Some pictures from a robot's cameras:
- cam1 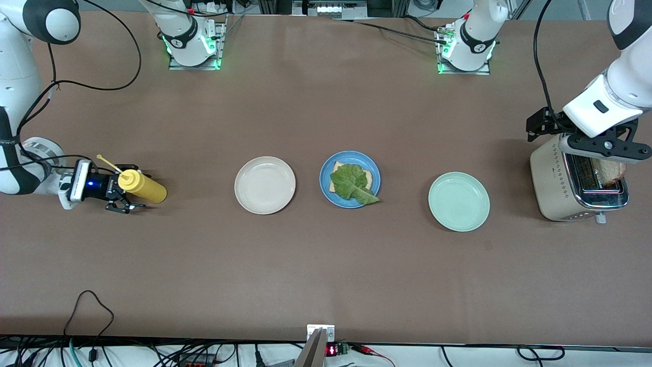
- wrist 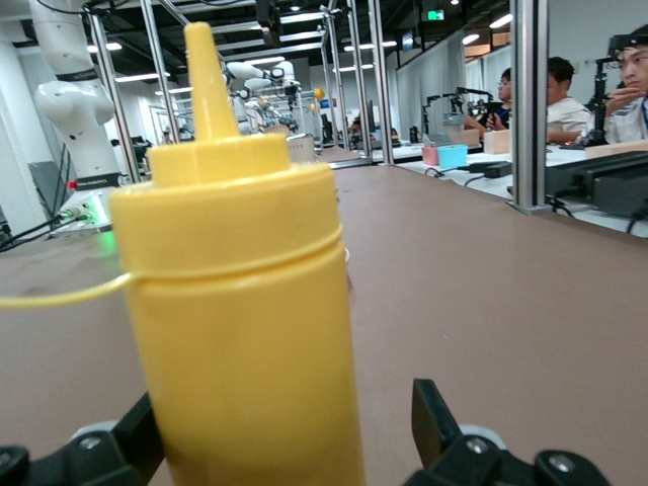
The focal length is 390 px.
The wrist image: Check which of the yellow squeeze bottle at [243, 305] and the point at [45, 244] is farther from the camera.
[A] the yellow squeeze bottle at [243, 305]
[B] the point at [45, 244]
B
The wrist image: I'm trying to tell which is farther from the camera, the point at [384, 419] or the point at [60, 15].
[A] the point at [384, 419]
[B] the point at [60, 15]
B
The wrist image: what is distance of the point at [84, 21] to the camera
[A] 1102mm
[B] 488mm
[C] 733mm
A
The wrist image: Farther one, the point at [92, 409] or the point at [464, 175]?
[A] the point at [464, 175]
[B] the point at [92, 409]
A
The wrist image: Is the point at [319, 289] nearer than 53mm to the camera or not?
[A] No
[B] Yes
A
